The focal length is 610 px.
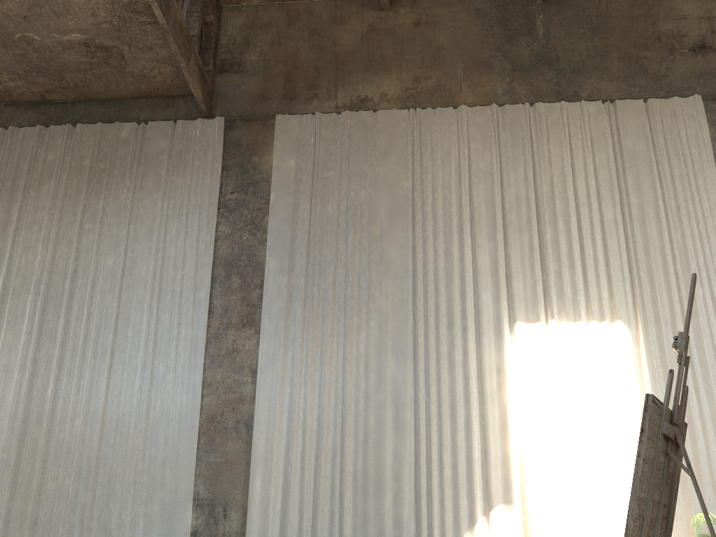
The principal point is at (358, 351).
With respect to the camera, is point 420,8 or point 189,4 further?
point 420,8

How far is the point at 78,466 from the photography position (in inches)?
384

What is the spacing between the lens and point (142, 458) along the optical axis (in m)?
9.70

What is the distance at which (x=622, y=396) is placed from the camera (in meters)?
9.45

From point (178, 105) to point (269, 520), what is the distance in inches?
320

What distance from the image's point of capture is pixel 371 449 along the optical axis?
31.1ft

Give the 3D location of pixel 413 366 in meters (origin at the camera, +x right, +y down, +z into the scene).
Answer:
(0.89, 0.23, 9.89)

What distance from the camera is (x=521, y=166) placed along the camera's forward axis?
35.4 ft

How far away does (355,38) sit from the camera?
12.1 m

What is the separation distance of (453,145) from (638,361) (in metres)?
4.90

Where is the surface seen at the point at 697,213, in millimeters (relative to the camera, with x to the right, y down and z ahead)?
(5653, -2298, 10233)

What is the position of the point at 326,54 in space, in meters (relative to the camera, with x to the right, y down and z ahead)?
(-0.62, -5.82, 12.06)

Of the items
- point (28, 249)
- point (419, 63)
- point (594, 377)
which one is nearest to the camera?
point (594, 377)

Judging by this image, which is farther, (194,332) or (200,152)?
(200,152)

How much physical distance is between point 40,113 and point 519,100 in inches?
367

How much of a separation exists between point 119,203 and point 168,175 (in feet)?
3.33

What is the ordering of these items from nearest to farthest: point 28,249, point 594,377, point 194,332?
point 594,377 < point 194,332 < point 28,249

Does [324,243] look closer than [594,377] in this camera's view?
No

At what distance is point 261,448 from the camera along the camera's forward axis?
31.6ft

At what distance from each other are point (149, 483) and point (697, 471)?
8.25 m

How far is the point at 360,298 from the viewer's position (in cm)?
1026

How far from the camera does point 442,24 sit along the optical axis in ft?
39.5

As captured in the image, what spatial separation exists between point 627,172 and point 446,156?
3.11 m
